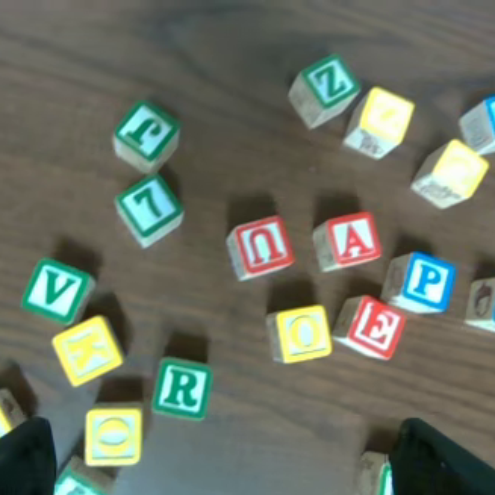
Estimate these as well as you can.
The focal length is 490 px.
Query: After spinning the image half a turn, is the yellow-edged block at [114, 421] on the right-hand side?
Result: yes
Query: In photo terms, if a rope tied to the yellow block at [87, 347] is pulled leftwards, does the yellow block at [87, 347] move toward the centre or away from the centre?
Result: away from the centre
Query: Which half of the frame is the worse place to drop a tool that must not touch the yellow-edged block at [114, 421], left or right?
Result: left
